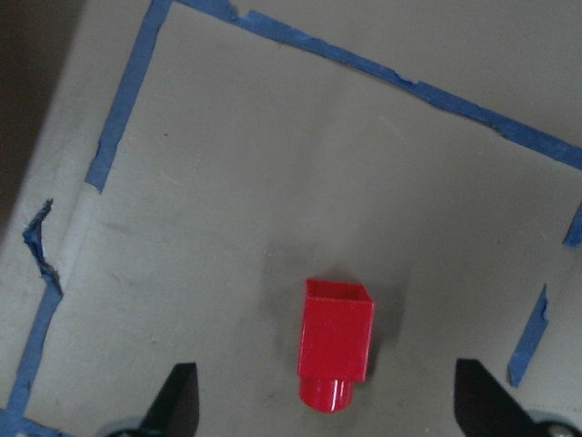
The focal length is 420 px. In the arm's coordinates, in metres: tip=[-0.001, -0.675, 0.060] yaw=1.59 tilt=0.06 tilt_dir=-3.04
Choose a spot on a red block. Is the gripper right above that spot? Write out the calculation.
Red block: pixel (338, 313)
Spot straight below the gripper: (320, 348)
Offset right in the image ~ 0.008 m
Offset up in the image ~ 0.016 m
Image right, in the arm's axes = (cos(yaw), sin(yaw)) = (cos(1.59), sin(1.59)) = (-0.019, 1.000)
Image up, in the arm's axes = (-sin(yaw), cos(yaw)) = (-1.000, -0.019)
Move = offset right * image right + offset up * image up = 0.008 * (-0.019, 1.000) + 0.016 * (-1.000, -0.019) = (-0.016, 0.008) m
Goal = tip + move = (-0.001, -0.675) + (-0.016, 0.008) = (-0.017, -0.667) m
Distance to move = sqrt((-0.016)**2 + 0.008**2) = 0.018 m
Lined up (within 0.02 m)? 0.018 < 0.02, so yes
